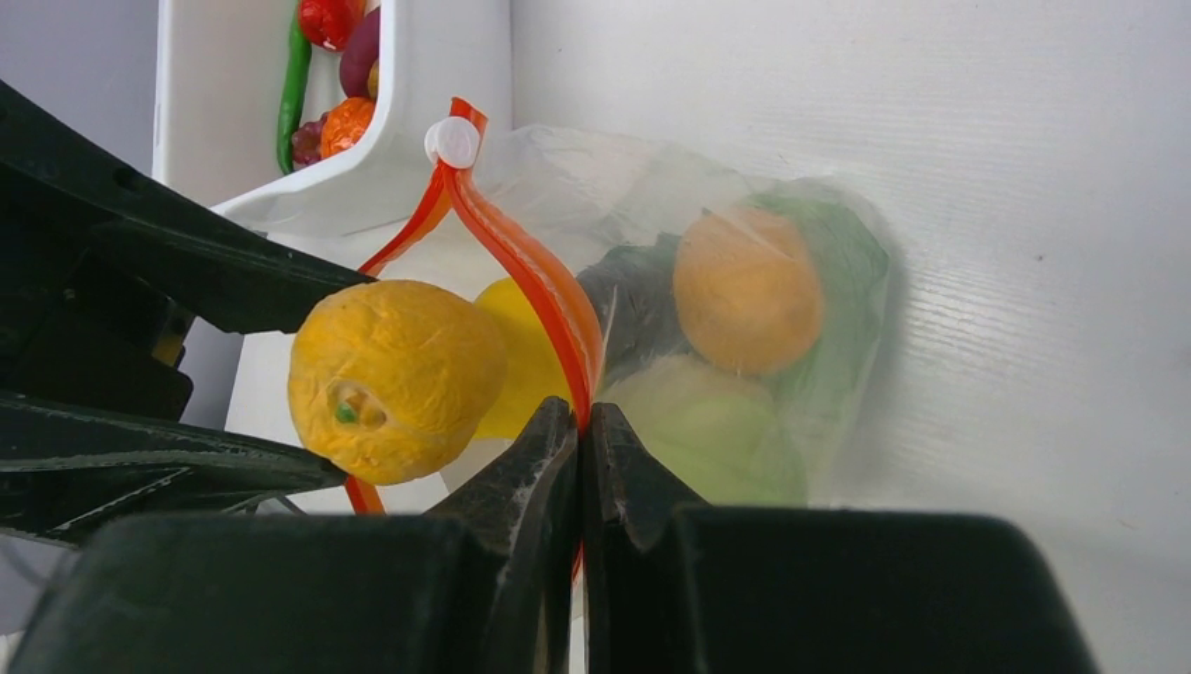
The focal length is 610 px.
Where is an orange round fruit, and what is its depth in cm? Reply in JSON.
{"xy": [399, 358], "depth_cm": 15.4}
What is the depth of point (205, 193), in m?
0.53
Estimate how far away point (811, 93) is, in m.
0.36
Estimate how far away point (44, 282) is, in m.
0.17
